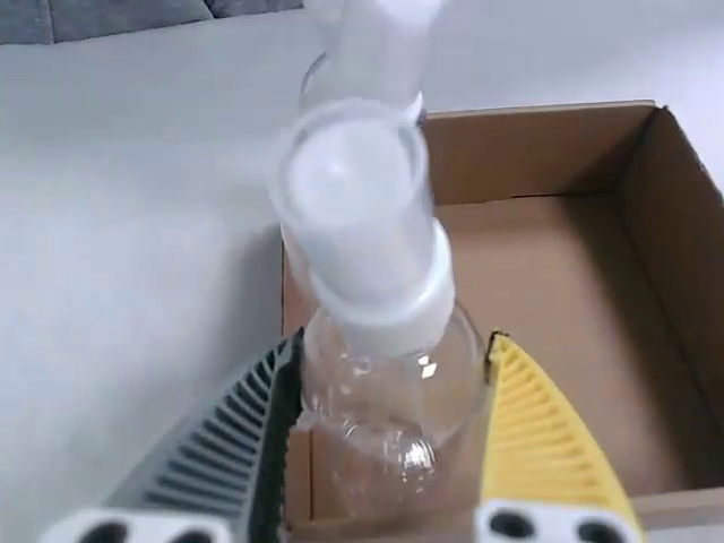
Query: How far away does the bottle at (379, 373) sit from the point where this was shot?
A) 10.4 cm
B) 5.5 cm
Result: A) 10.4 cm
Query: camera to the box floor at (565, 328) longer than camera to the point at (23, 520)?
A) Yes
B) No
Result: A) Yes
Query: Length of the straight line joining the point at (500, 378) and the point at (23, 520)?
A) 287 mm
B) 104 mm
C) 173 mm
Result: C) 173 mm
